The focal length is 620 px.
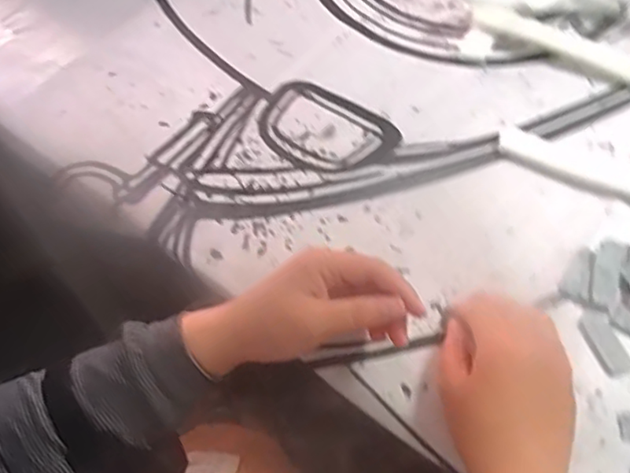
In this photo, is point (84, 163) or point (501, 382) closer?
point (501, 382)

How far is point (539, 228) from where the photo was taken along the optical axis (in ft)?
1.705

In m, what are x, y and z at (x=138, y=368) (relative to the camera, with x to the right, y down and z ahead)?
(-0.122, 0.091, 0.423)

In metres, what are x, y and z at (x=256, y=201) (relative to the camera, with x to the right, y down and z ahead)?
(-0.051, -0.031, 0.539)

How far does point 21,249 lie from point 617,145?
110.6cm

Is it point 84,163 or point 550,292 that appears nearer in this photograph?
point 550,292

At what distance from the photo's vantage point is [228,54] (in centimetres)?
64.5

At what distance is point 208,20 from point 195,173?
218 mm

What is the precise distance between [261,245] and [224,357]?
0.116m

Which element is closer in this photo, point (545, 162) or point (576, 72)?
point (545, 162)

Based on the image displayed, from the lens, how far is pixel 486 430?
0.372 meters

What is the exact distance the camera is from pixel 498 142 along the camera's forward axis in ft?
1.875

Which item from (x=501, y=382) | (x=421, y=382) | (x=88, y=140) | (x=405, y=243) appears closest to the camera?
(x=501, y=382)

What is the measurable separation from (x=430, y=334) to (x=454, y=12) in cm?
38.4

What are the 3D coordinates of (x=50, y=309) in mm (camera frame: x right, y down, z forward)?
(-563, 156, 1312)

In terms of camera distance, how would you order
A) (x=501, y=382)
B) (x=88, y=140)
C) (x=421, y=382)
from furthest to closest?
(x=88, y=140)
(x=421, y=382)
(x=501, y=382)

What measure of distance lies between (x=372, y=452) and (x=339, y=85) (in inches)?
14.09

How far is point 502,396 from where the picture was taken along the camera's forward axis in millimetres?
373

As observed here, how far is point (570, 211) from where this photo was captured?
528mm

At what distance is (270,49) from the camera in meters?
0.649

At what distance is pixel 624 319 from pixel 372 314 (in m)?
0.207

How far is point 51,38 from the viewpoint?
2.207 feet

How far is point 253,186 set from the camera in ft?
1.796
